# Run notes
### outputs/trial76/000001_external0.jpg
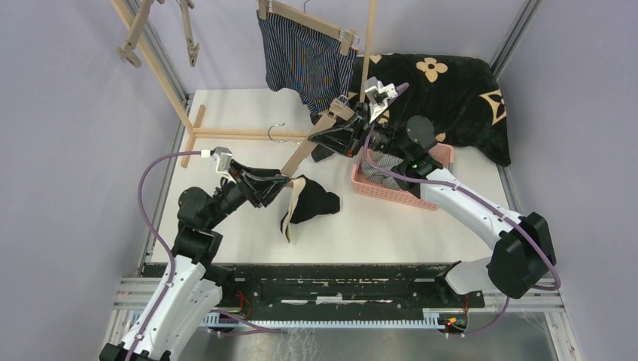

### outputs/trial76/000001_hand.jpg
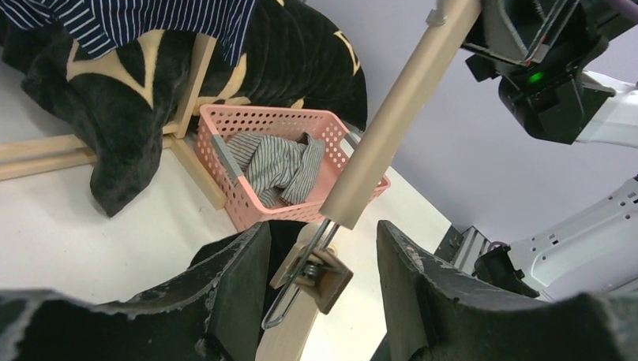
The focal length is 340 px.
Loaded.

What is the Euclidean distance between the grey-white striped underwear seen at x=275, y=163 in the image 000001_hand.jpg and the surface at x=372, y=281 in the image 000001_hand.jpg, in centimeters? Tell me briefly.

About 24.8 cm apart.

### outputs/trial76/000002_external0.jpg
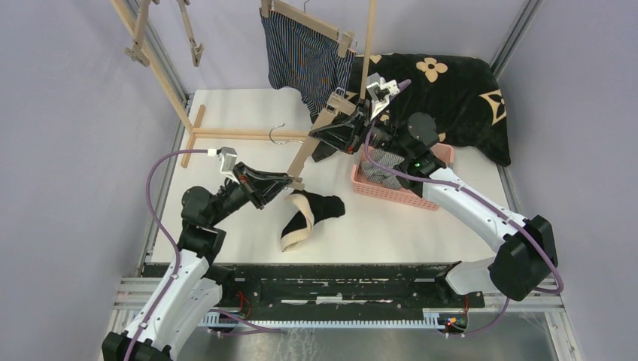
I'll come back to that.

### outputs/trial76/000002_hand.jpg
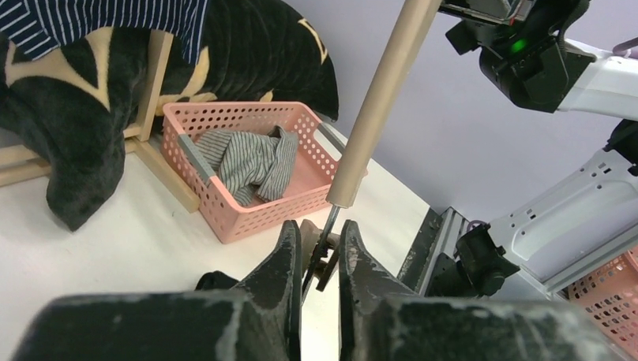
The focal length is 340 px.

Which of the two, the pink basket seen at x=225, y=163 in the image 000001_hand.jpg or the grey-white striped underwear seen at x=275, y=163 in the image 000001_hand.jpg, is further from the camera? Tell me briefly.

The grey-white striped underwear lies farther out.

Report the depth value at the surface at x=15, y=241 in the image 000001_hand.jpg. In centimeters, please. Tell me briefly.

Looks like 34.2 cm.

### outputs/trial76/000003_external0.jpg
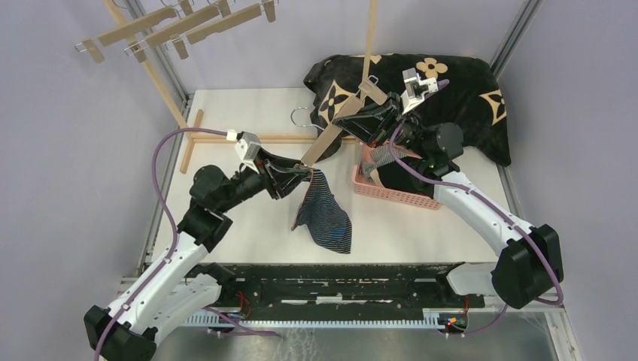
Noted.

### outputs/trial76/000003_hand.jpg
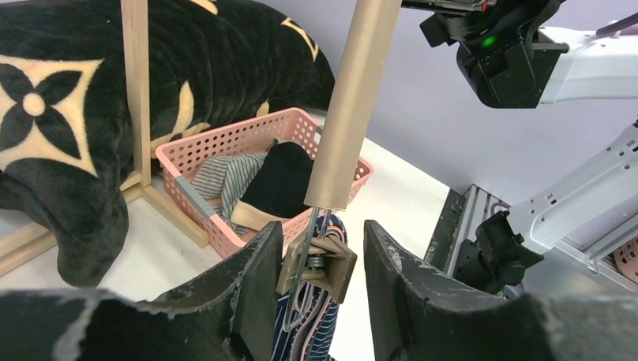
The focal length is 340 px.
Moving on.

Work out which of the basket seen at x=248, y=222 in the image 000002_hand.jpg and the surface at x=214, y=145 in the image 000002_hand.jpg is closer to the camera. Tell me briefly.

the basket seen at x=248, y=222 in the image 000002_hand.jpg

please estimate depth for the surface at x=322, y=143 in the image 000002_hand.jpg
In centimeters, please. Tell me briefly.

The depth is 76.9 cm.

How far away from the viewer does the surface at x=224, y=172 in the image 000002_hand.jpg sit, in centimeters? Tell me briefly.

Around 51.1 cm.

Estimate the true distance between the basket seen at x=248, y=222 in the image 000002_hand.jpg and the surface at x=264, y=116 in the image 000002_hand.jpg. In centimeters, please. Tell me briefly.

approx 25.4 cm

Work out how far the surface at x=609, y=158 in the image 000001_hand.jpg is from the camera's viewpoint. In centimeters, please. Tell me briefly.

I'd say 65.7 cm.

